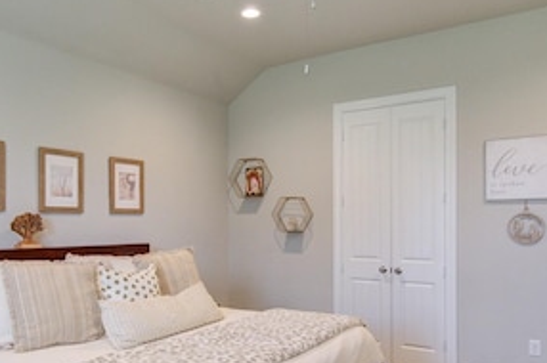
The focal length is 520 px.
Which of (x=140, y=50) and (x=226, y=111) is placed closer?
(x=140, y=50)

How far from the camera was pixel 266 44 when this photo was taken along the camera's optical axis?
4.64 m

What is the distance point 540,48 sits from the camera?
414cm

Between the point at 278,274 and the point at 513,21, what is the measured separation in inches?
110

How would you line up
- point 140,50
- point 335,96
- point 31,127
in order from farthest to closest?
point 335,96 > point 140,50 > point 31,127

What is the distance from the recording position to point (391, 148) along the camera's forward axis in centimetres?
460

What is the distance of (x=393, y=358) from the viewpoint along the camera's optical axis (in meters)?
4.41

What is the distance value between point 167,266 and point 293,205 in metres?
1.94

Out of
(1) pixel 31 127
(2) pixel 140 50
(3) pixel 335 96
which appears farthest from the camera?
(3) pixel 335 96

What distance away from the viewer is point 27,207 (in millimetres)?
3398

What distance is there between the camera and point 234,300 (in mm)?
5225

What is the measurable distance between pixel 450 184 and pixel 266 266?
1831 millimetres

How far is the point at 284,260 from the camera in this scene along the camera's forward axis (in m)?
4.99

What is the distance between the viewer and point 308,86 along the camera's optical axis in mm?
5041

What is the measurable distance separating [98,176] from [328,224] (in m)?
2.10

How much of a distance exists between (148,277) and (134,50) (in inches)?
77.8

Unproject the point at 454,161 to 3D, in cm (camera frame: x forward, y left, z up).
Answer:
(434, -141, 12)

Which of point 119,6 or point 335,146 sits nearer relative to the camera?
point 119,6

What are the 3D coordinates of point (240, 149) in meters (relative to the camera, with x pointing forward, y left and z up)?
(5.37, 0.37, 0.29)

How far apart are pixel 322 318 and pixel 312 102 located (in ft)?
8.49

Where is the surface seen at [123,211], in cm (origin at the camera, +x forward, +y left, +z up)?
(411, 123, -25)

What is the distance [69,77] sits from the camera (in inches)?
149

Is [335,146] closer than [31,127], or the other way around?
[31,127]
